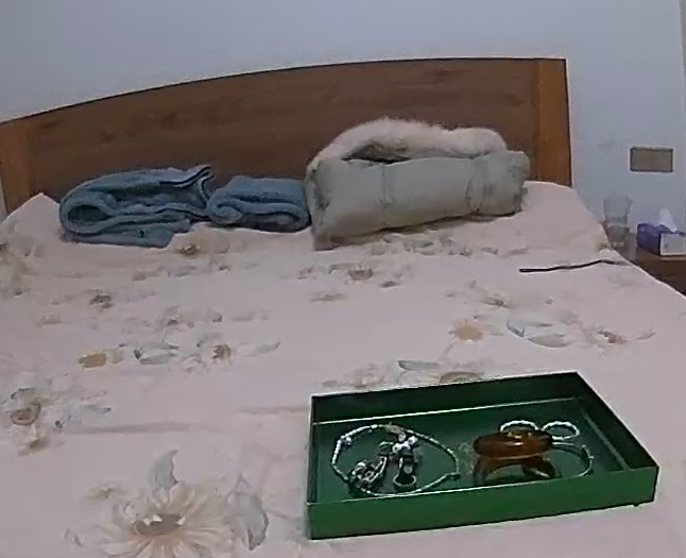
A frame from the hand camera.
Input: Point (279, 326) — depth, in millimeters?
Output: around 1040 millimeters
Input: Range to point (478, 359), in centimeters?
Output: around 84.5 centimeters
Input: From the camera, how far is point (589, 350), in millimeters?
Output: around 856 millimeters
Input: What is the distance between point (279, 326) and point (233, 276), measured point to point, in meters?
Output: around 0.412 meters
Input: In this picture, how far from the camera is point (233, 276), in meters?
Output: around 1.419 meters
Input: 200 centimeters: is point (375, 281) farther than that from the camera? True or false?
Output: false
